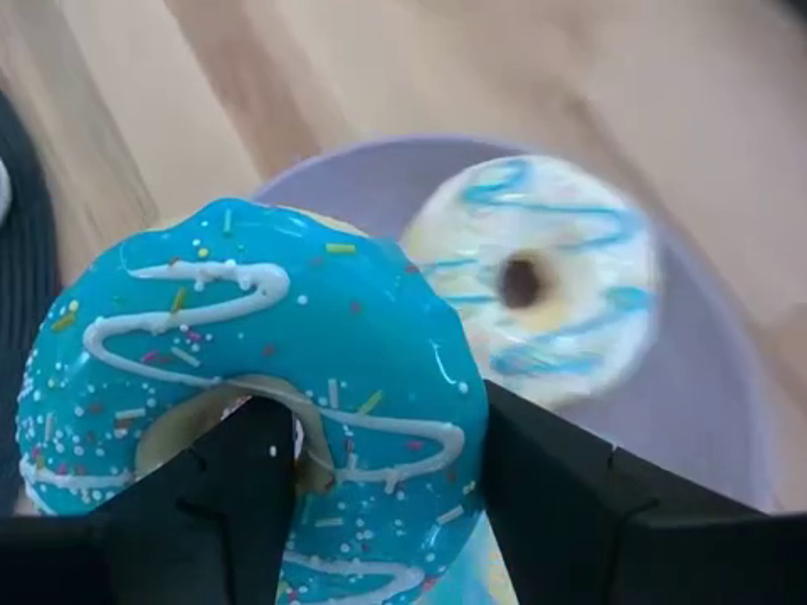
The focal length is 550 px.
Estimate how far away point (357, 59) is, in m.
0.23
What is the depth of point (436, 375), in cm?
8.0
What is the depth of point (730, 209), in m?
0.20
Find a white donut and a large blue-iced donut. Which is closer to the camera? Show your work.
White donut: at (523, 224), depth ≈ 16.9 cm
Large blue-iced donut: at (247, 293), depth ≈ 7.7 cm
Comparison: 7.7 < 16.9
Closer: large blue-iced donut
